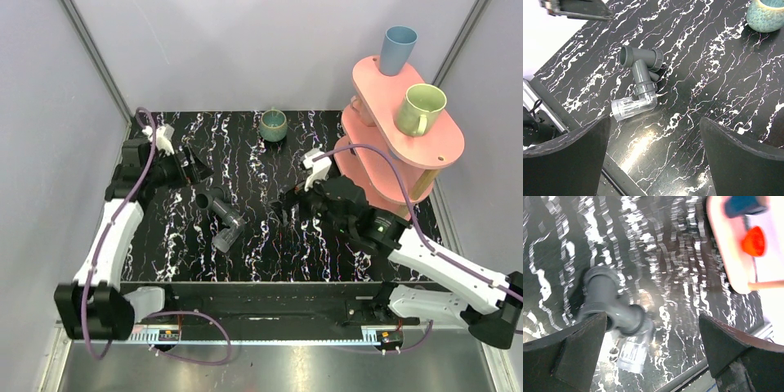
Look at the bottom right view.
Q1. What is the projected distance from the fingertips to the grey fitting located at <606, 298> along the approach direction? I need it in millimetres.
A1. approx. 76 mm

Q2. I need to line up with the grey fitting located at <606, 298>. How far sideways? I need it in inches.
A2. 2.9 in to the left

